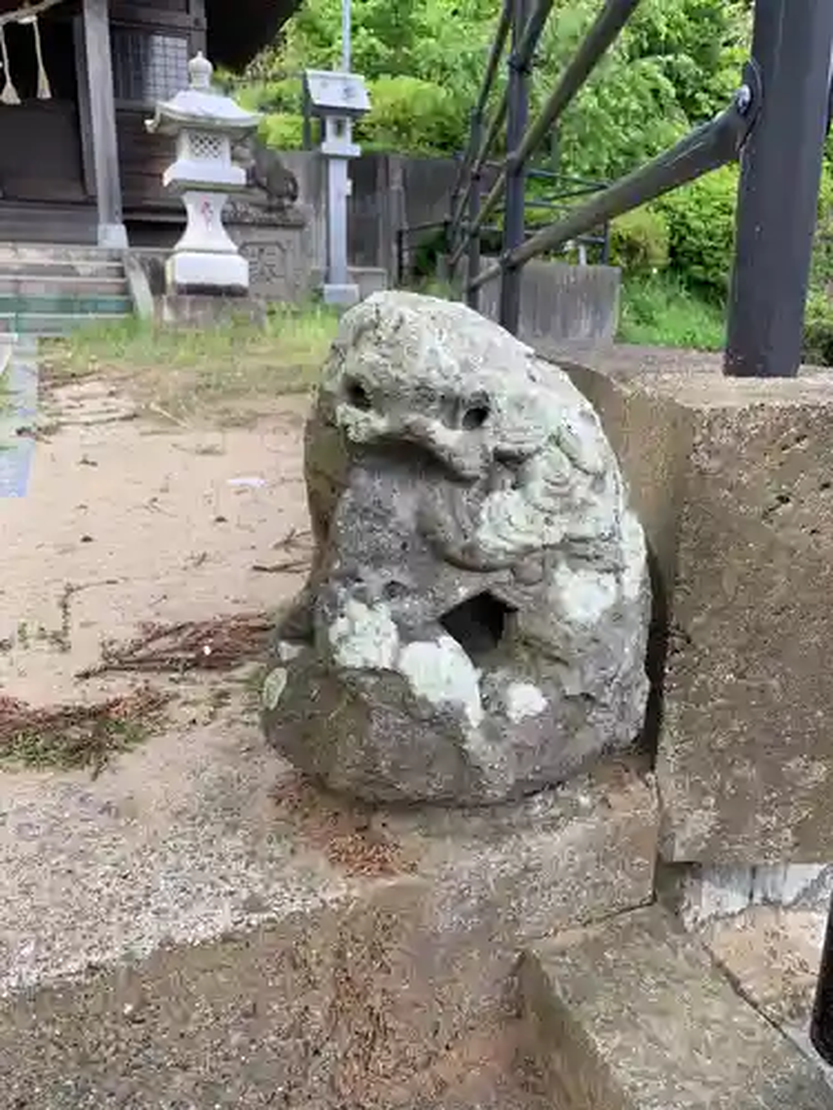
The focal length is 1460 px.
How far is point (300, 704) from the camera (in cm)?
141.4
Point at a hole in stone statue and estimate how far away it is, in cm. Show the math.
Pixel: (478, 624)
Opposite edges: (454, 638), (509, 607)
Size in pixels = √((509 − 454)² + (638 − 607)²) = 63 px
True size ≈ 6.3 cm
Depth = focal length × true size / size in pixels = 1460 × 6.3 / 63 = 146.0 cm
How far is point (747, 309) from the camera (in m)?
1.49
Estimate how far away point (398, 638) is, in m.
1.36
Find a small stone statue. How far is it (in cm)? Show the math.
Pixel: (458, 569)
Opposite edges: (449, 303), (463, 804)
Size in pixels = √((463 − 449)² + (804 − 303)²) = 501 px
True size ≈ 47.3 cm
Depth = focal length × true size / size in pixels = 1460 × 47.3 / 501 = 137.8 cm
